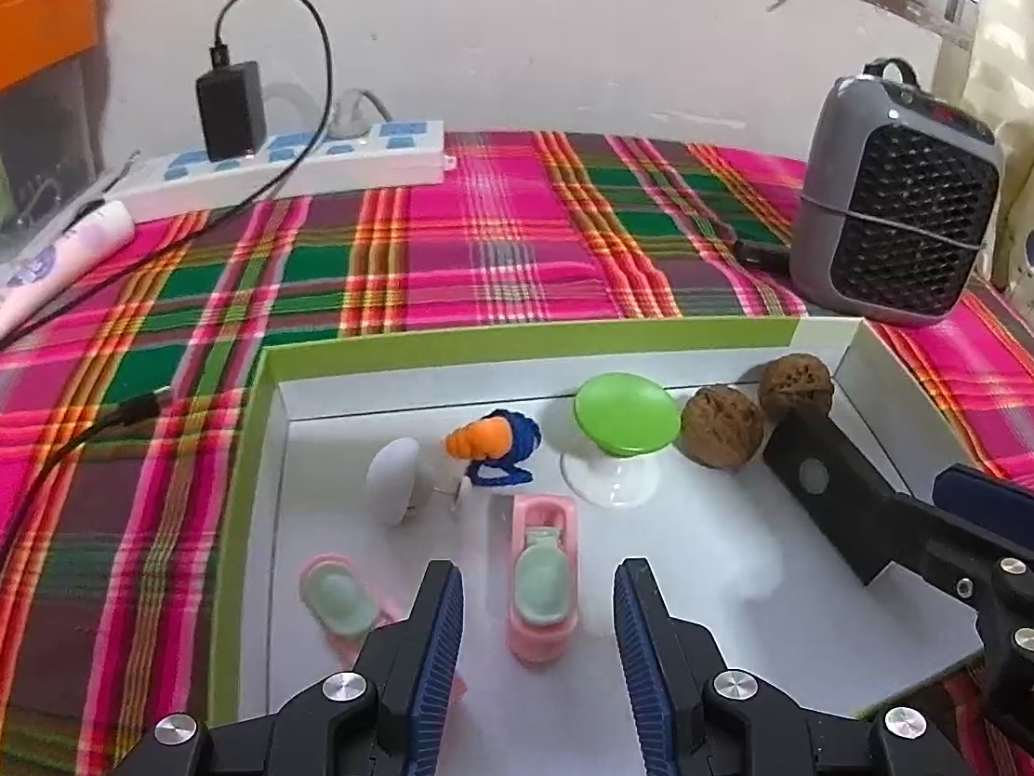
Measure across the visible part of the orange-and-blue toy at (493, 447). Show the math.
Real size: about 3.0 cm
Endpoints: (444, 447), (537, 447)
Apparent size = 537 - 444 = 93 px
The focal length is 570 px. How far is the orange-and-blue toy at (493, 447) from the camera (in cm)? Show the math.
Depth = focal length * real size / apparent size = 570 * 3.0 / 93 = 18.4 cm
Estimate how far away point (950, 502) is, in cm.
14.5
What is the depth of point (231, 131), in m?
0.31
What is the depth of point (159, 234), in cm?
30.4
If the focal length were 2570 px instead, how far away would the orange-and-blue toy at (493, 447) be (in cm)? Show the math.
Depth = focal length * real size / apparent size = 2570 * 3.0 / 93 = 82.9 cm
